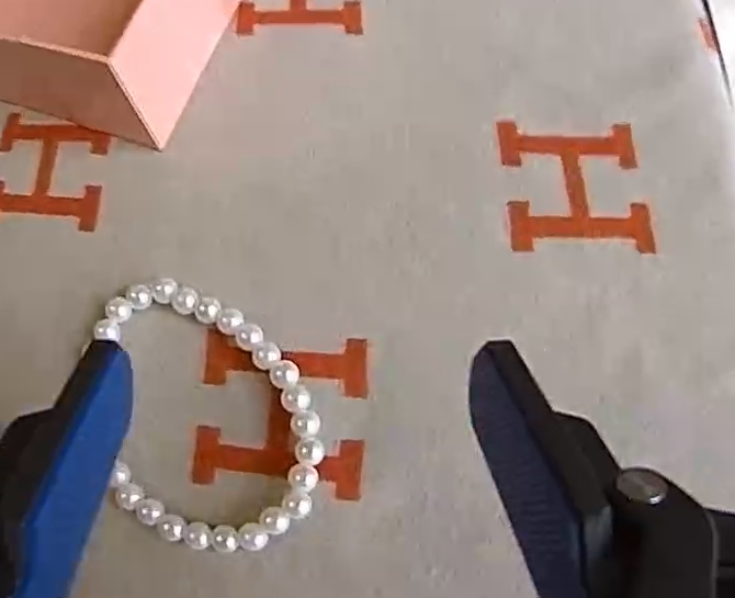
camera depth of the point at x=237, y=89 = 21.5 centimetres
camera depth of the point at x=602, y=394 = 18.1 centimetres
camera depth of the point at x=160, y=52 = 18.6 centimetres
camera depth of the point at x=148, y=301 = 19.3 centimetres
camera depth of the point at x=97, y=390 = 9.6 centimetres
